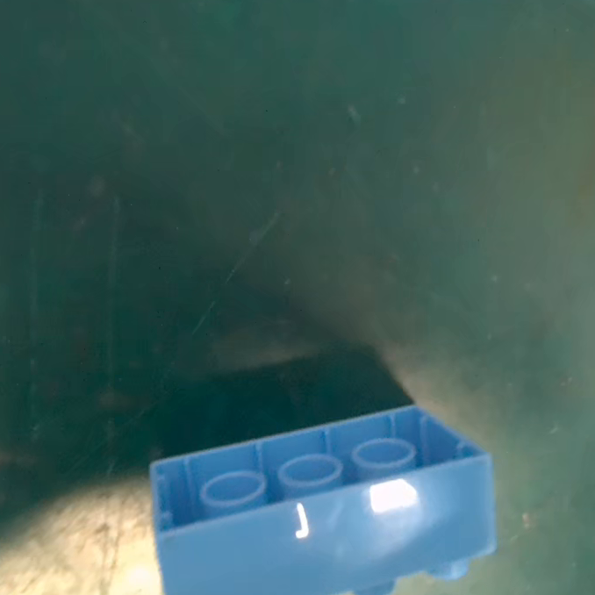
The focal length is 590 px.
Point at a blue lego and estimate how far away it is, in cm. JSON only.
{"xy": [299, 517], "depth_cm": 10.5}
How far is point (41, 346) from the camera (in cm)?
12.1
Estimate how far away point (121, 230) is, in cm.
12.1
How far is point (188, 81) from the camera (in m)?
0.120
